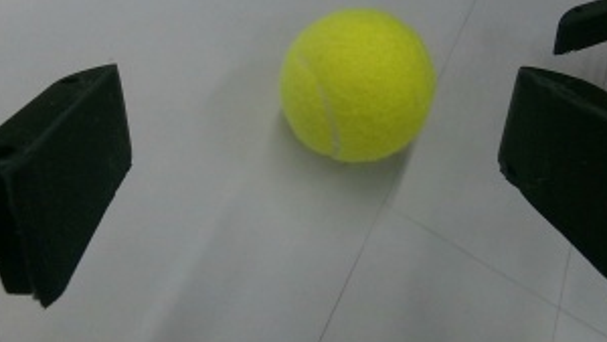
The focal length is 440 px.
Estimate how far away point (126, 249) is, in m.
0.178
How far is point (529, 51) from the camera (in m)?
0.275
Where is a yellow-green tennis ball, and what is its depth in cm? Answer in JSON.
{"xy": [357, 69], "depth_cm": 16.5}
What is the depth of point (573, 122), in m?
0.077
